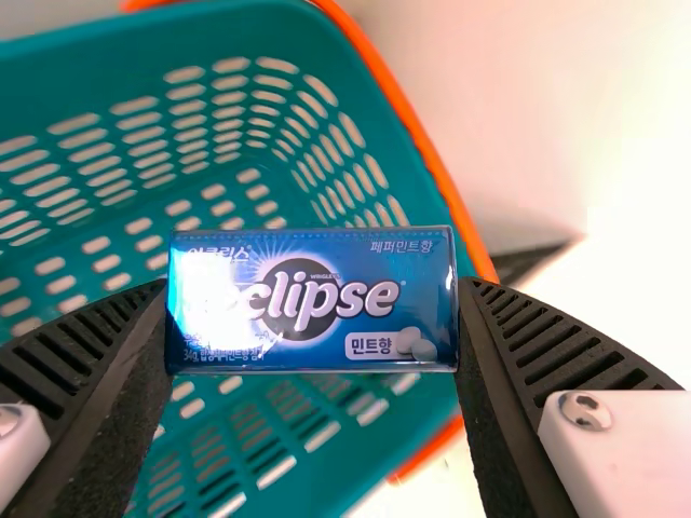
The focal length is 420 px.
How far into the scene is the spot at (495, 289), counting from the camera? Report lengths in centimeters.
10.9cm

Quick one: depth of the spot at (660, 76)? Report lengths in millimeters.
268mm

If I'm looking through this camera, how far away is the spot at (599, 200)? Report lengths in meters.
0.340m

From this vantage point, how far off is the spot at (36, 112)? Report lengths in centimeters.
20.6cm

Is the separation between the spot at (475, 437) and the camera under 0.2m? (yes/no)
Yes

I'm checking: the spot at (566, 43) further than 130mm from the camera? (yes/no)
Yes

